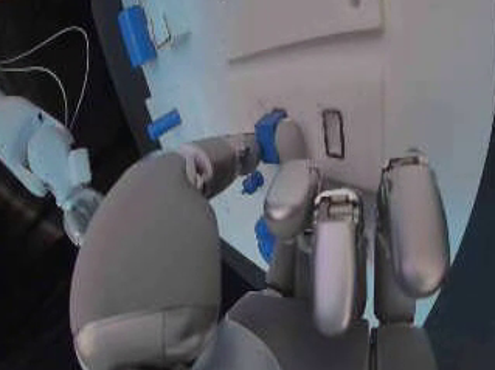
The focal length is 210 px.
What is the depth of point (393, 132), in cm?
9.2
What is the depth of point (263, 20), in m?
0.11
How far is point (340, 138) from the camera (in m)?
0.11
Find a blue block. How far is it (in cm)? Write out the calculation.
Location: (134, 27)
Edge pixels: (128, 8), (144, 62)
Span in pixels = √((144 - 128)² + (62 - 8)²) = 56 px
True span ≈ 5.7 cm
Depth = focal length × true span / span in pixels = 210 × 5.7 / 56 = 21.4 cm
